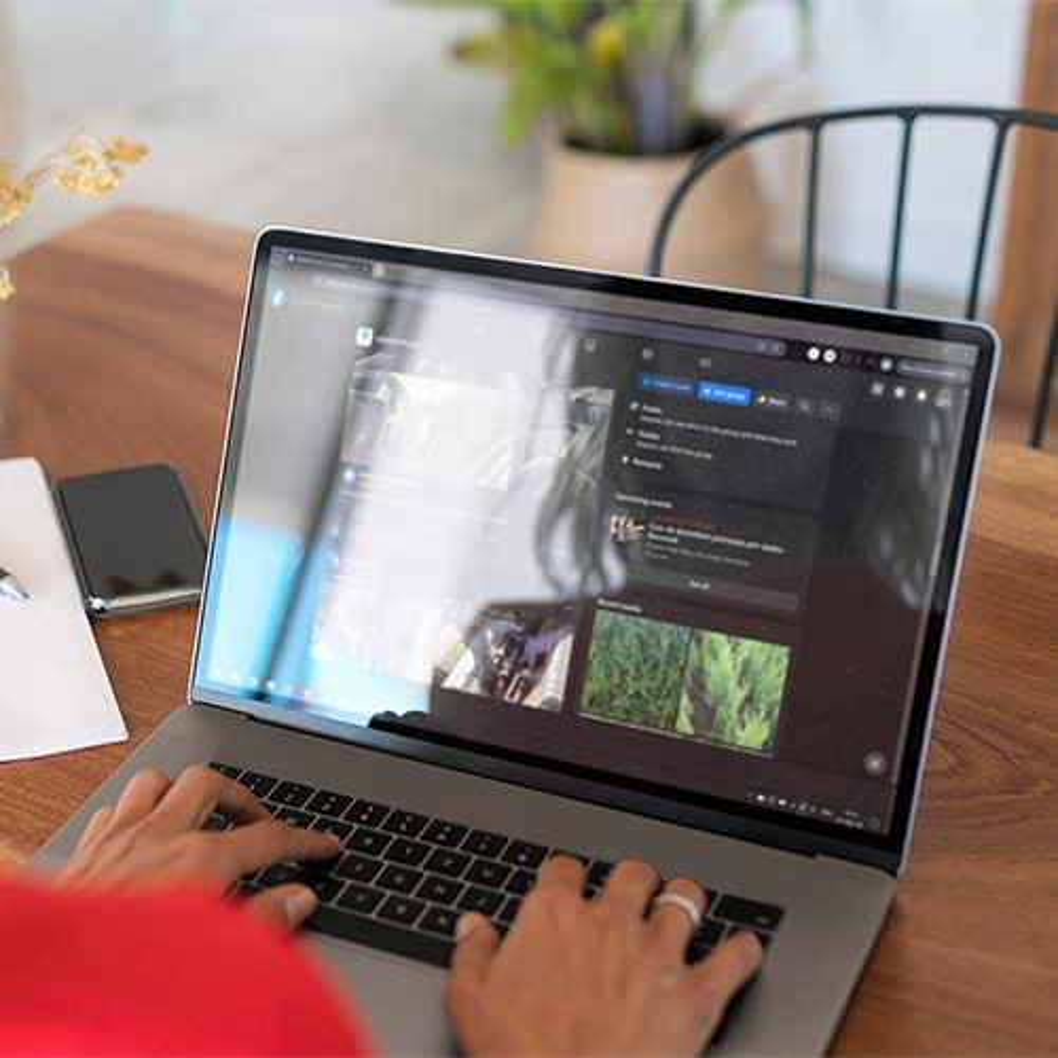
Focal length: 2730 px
> For the terracotta plant pot near column 631, row 212 and the laptop keyboard near column 430, row 872, whose distance to the camera is larger?
the terracotta plant pot
> Checking: how far is the laptop near column 580, row 602 from the terracotta plant pot near column 631, row 212? Measure in feet. Round it.
6 feet
> In this picture, how far from the camera is the keyboard key near column 748, row 913? Measure in feet. Round it.
4 feet
> The black smartphone near column 132, row 538 — depth? Measure in feet. Round it.
5 feet
> Looking at this photo, what's the depth of the laptop near column 580, row 602? Measure in feet. Round it.
4 feet
